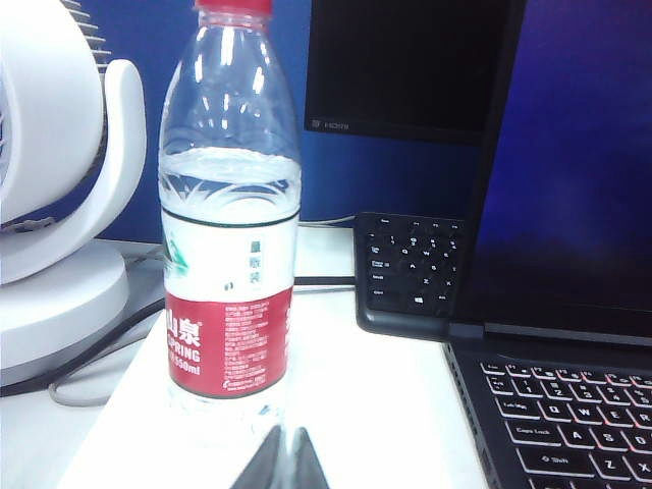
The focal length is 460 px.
Of pixel column 265, row 370 and pixel column 436, row 230, the camera is closer to pixel column 265, row 370.
The distance between the lens and pixel column 256, row 279 is 20.8 cm.
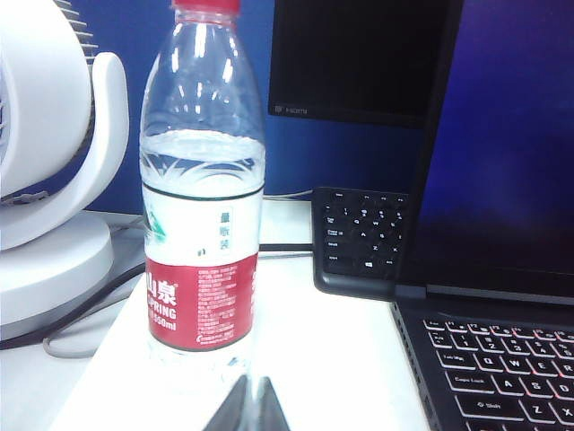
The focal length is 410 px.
Of pixel column 111, row 145 and pixel column 149, row 199, the camera is closer to pixel column 149, row 199.
The distance between the lens and pixel column 84, row 147 is 37.9 cm.
